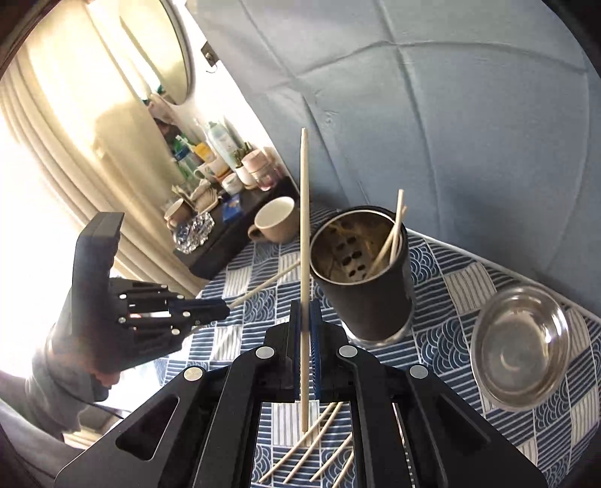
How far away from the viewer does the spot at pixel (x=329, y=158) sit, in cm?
Roughly 40.7 centimetres.

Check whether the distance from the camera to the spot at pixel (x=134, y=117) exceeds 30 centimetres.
Yes.

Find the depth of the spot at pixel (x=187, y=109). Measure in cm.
The camera is 68.4 centimetres from the spot at pixel (x=187, y=109).

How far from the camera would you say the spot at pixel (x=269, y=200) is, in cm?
The camera is 58.1 centimetres from the spot at pixel (x=269, y=200).

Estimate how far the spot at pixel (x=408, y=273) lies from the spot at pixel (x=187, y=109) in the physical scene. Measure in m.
About 0.905 metres, straight-line.

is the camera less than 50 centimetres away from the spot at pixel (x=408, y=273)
Yes.

